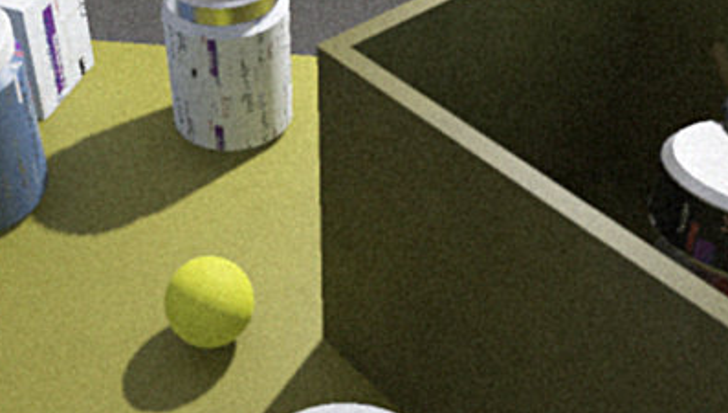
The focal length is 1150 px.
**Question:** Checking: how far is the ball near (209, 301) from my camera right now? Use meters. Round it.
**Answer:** approx. 0.52m

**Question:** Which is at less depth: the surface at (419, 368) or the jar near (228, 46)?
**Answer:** the surface at (419, 368)

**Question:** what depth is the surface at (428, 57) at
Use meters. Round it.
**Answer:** approx. 0.48m

